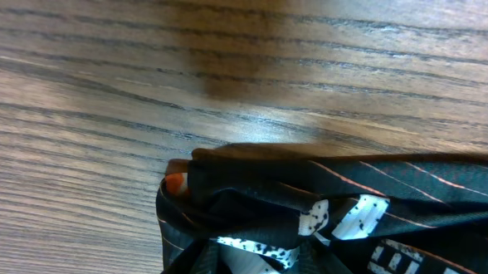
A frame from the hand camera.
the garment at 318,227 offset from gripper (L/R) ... 1.9 centimeters to the right
